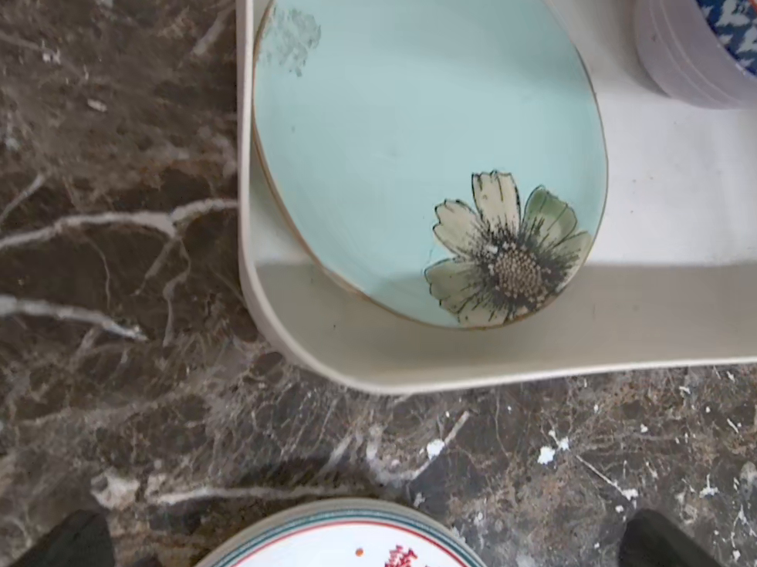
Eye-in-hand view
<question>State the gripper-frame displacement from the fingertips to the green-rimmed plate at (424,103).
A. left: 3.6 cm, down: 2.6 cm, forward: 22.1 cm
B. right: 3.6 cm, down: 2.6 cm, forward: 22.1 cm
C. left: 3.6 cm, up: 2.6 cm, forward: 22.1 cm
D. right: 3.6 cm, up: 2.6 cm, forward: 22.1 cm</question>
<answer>D</answer>
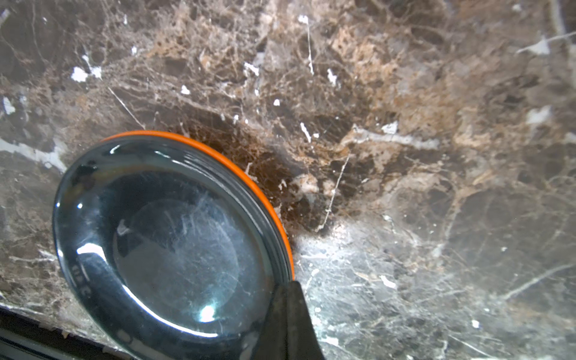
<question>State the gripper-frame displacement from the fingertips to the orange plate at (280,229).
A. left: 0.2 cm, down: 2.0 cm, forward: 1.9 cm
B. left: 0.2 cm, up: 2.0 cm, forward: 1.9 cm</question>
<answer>B</answer>
